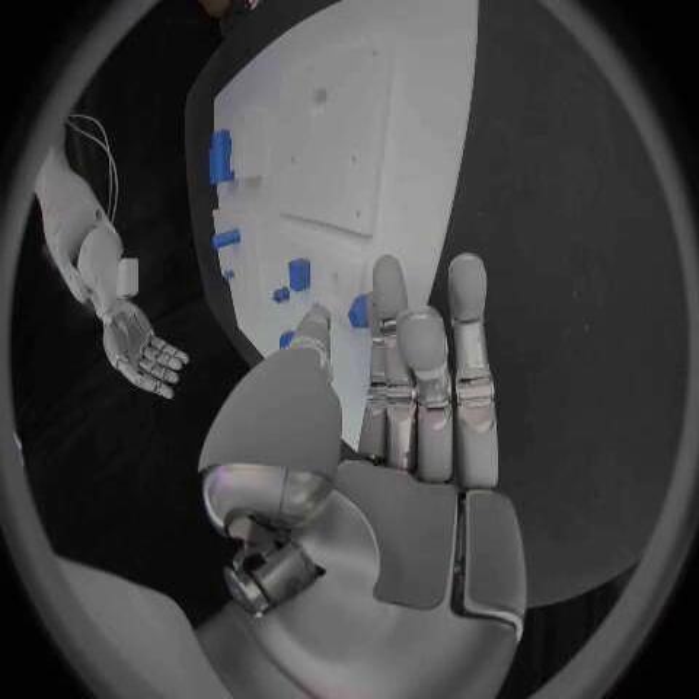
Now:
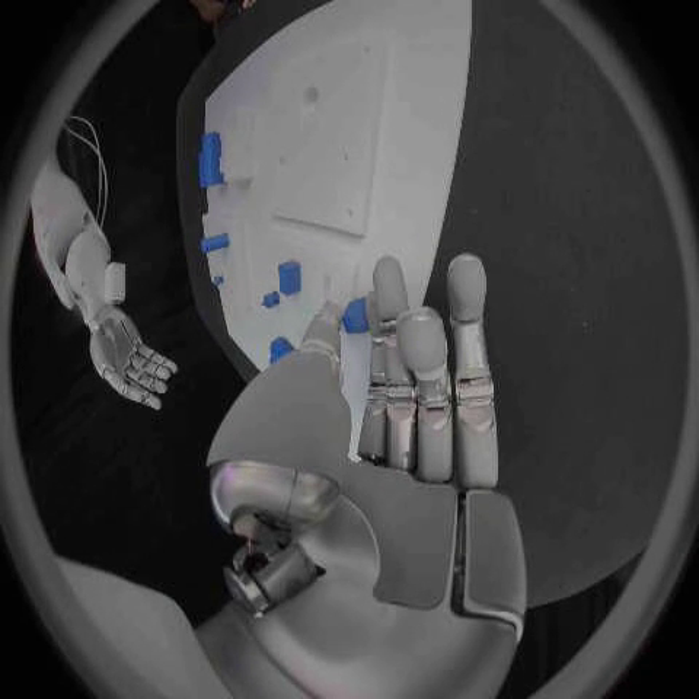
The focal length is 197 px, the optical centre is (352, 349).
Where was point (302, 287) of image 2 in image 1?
[311, 284]
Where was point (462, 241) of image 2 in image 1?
[466, 242]
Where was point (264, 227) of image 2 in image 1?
[274, 225]
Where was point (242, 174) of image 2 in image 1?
[252, 172]
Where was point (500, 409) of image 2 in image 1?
[500, 410]
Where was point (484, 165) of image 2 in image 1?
[488, 168]
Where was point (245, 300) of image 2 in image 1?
[255, 295]
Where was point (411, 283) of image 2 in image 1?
[413, 282]
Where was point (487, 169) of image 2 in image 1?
[491, 172]
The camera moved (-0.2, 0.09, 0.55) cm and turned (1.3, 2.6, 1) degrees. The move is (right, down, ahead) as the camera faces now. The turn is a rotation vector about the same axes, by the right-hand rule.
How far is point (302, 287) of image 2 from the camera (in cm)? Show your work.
Same point in image 1: (311, 284)
Lens distortion: too large to triangulate
Estimated depth ≈ 18.5 cm
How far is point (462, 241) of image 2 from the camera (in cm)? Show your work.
Same point in image 1: (466, 242)
Lens distortion: too large to triangulate
Estimated depth ≈ 9.8 cm
